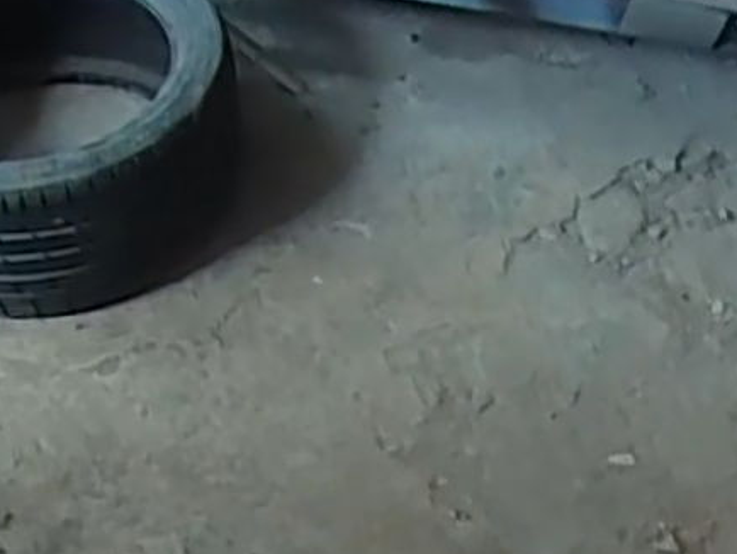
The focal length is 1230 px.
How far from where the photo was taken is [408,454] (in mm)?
1639

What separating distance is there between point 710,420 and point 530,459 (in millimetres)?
252

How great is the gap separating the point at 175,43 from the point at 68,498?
2.488 ft

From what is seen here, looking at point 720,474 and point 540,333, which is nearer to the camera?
point 720,474

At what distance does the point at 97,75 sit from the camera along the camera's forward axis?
6.760ft

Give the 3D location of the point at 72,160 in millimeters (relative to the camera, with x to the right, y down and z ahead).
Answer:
(-385, -151, 1579)

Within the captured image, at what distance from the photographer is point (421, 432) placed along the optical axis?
1660mm

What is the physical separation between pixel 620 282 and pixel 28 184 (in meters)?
0.858

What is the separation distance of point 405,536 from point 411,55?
3.058ft

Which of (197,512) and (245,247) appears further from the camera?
(245,247)

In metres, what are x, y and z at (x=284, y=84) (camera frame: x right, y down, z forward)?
(-0.144, -0.329, 2.090)

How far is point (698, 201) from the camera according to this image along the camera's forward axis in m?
1.893

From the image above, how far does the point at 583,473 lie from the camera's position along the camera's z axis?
5.387 ft

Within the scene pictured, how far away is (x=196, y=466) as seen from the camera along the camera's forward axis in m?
1.613

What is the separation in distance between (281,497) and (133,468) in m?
0.202

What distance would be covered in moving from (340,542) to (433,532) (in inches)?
4.74

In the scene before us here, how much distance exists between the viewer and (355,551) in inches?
60.15

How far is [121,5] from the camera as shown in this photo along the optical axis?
1.917 m

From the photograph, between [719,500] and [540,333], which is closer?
[719,500]

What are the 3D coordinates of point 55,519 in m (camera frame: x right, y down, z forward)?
(-0.397, 0.307, 1.541)

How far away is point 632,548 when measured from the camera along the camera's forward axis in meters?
1.556
